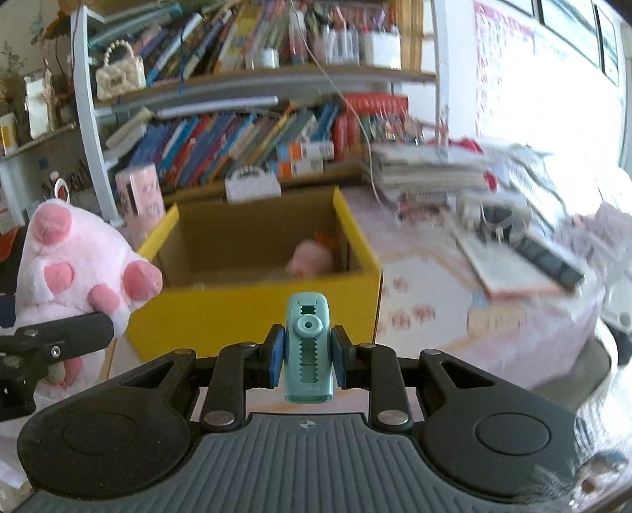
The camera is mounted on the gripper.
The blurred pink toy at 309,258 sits 37.3 cm from the camera.
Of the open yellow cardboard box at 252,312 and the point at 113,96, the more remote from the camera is the point at 113,96.
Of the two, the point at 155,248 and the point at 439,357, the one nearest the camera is the point at 439,357.
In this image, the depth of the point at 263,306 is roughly 22.6 cm.
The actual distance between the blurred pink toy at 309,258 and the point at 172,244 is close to 18.7 cm.
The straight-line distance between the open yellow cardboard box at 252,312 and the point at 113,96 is 65.7 cm.
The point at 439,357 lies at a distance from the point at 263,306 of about 16.2 cm.
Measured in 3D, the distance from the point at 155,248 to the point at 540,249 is 61.7 cm.
